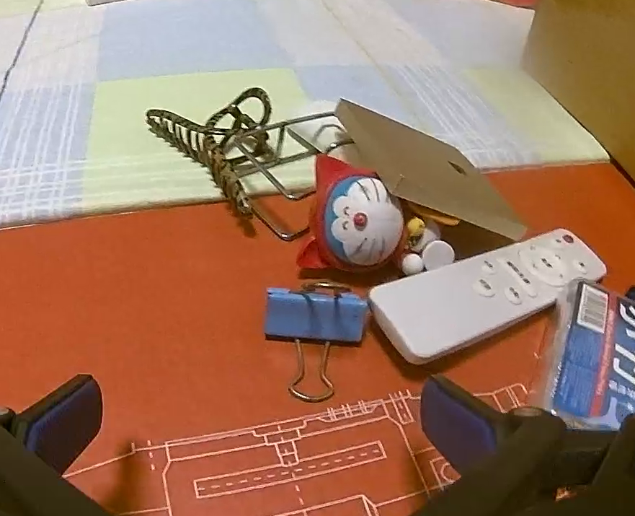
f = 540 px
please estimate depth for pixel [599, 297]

0.220 m

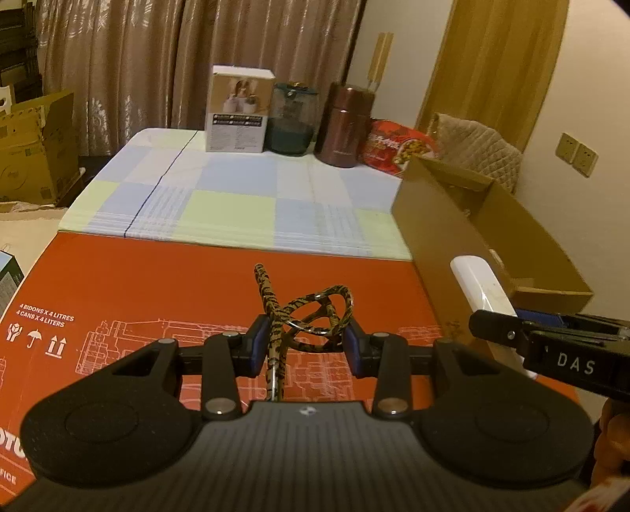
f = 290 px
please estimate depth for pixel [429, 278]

0.399 m

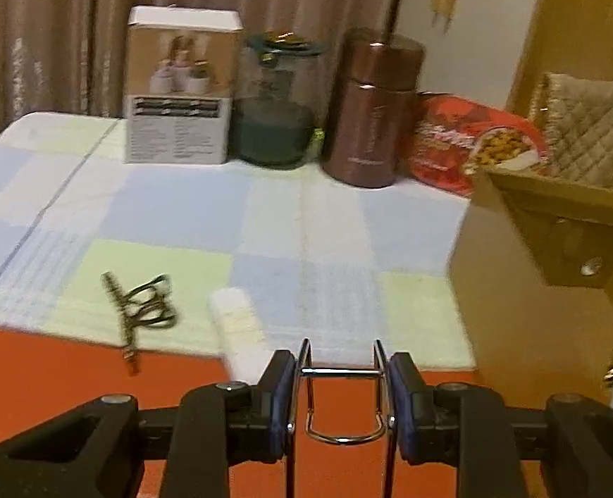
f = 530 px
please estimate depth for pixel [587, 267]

0.547 m

